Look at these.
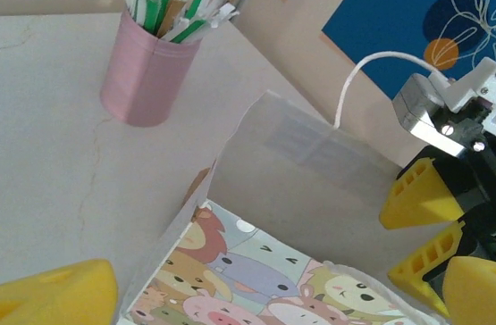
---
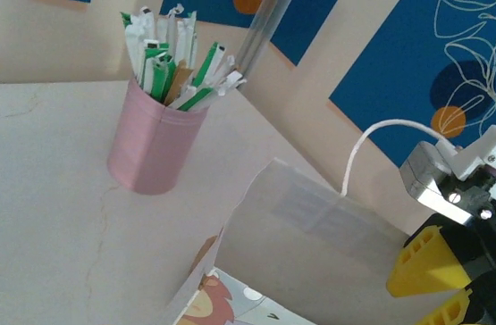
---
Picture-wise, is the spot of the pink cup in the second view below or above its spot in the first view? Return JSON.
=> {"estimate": "below"}
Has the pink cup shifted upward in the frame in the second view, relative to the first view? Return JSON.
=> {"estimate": "no"}
